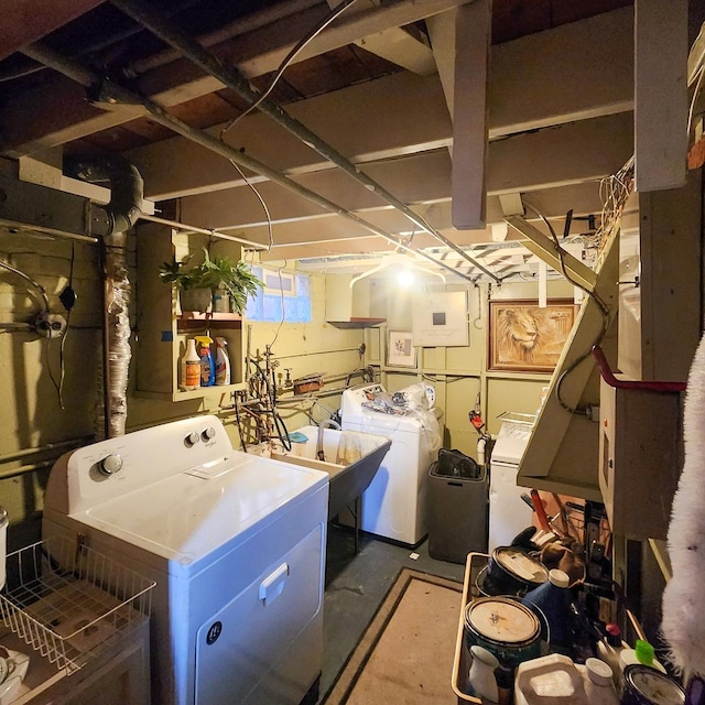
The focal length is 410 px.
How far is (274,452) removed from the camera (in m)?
2.77

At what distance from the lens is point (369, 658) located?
2211 millimetres

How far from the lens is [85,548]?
4.52 feet

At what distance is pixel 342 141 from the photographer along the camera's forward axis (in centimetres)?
122

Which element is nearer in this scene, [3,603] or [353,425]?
[3,603]

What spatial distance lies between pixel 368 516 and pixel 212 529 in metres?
2.26

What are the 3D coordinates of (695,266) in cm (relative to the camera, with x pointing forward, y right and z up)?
(78, 66, 17)

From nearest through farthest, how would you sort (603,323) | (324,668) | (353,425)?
(603,323), (324,668), (353,425)

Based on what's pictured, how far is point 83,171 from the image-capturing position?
152cm

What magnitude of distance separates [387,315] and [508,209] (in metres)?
2.87

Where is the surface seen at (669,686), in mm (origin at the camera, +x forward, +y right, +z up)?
(792, 618, -652)

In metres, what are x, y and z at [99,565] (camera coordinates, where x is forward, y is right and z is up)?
(1.35, -0.84, -0.71)

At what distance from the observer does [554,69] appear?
0.94 metres

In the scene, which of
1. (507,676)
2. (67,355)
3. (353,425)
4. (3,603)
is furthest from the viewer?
(353,425)

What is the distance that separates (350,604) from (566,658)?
199 cm

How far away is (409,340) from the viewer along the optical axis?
4398mm

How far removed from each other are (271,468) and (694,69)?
6.19 ft

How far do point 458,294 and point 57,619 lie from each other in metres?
3.78

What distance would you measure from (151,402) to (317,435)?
144cm

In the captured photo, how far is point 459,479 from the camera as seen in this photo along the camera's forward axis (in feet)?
10.2

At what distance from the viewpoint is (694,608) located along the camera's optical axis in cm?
38

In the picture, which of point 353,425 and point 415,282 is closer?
point 353,425

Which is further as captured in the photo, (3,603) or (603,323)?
(3,603)
